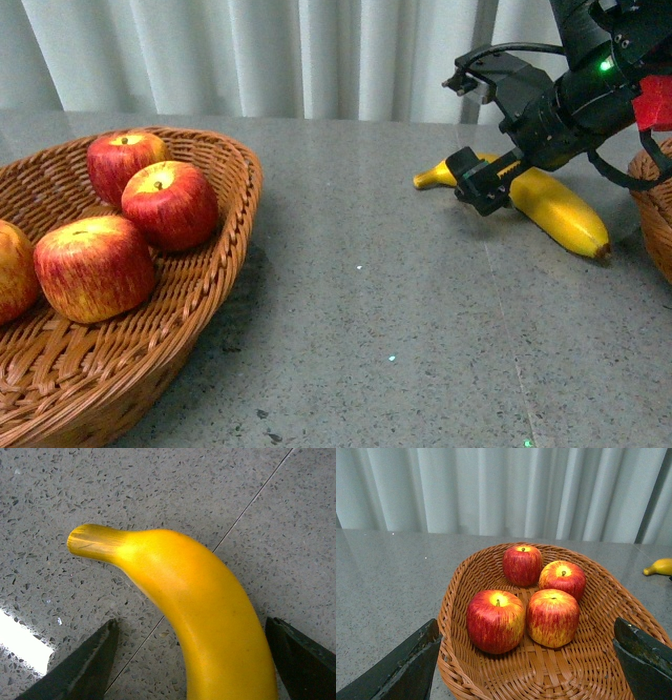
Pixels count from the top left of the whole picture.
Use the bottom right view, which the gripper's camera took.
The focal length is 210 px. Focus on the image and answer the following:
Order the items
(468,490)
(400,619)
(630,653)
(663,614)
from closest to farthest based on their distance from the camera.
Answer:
(630,653) < (400,619) < (663,614) < (468,490)

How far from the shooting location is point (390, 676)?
63 mm

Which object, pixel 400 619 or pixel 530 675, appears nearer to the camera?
pixel 530 675

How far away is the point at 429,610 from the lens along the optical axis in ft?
1.10

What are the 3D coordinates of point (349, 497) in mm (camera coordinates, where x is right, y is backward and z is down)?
(-466, -626, -240)

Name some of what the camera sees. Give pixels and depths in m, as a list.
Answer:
- large wicker basket (588, 679): 0.226 m

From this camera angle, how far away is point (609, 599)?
11.62 inches

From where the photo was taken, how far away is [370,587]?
0.39 meters

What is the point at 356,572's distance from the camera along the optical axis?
440 mm

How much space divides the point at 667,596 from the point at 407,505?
71.5 cm

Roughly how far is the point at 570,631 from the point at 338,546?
0.62 m

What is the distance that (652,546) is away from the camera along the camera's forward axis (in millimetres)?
619

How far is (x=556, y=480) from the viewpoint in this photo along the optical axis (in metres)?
0.60

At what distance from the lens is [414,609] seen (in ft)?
1.11

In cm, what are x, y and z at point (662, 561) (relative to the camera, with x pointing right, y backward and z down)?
(35.3, -46.4, -3.6)

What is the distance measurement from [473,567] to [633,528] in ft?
1.75

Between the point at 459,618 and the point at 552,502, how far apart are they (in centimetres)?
50.4

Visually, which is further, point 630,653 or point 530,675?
point 530,675
